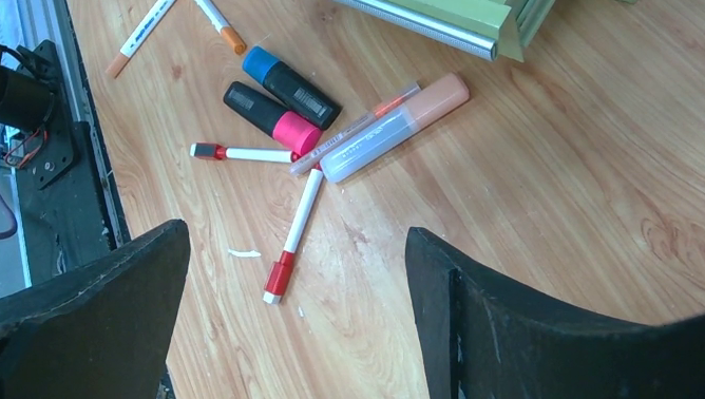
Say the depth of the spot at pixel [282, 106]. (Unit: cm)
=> 37.2
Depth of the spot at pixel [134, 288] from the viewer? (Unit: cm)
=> 10.4
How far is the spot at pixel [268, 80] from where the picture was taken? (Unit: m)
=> 0.375
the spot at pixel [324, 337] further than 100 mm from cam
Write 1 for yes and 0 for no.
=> 1
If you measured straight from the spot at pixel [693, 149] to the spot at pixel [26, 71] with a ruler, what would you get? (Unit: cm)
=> 66.3
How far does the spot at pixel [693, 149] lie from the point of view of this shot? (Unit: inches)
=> 10.6
